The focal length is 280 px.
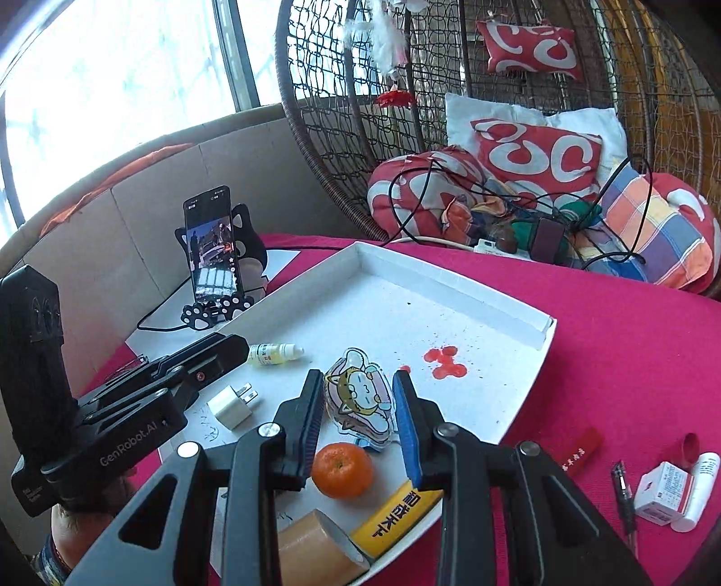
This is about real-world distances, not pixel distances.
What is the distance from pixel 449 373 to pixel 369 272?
17.3cm

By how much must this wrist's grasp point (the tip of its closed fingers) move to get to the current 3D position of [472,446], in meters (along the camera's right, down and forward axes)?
(0.032, 0.004, -0.062)

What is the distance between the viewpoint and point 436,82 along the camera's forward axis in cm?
61.3

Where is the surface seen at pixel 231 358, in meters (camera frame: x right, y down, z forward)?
(-0.073, 0.031, 0.148)

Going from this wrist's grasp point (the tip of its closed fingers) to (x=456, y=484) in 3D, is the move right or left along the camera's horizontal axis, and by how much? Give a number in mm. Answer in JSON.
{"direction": "right", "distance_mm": 23}

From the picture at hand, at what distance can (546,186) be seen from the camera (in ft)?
1.706

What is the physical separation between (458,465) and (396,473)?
5.11 inches

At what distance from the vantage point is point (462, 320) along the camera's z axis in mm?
262

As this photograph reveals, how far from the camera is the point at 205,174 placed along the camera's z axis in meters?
0.439

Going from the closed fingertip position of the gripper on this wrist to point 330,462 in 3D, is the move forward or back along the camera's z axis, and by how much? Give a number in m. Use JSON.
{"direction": "forward", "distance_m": 0.025}

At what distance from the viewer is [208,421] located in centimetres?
22.3

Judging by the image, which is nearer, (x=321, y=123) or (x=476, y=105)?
(x=321, y=123)

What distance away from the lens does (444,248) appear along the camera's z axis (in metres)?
0.371

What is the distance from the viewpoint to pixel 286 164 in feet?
2.009

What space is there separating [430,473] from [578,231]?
0.567m

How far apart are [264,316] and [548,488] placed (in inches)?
11.42

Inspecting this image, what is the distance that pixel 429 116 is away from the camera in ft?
2.138

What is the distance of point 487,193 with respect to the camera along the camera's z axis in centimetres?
51.1

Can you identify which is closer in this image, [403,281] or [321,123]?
[403,281]

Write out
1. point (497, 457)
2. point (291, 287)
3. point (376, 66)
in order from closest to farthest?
1. point (497, 457)
2. point (291, 287)
3. point (376, 66)

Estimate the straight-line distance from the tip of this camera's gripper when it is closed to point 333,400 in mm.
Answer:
20

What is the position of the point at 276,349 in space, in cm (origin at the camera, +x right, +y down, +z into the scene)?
(-7.7, 4.3, 25.6)

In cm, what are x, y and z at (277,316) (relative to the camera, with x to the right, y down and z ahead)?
(-8.9, 1.4, 30.2)

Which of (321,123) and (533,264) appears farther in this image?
(321,123)

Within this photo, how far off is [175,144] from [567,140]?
90.4cm

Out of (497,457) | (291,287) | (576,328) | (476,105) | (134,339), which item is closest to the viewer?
(497,457)

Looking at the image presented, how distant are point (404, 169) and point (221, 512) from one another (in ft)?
1.649
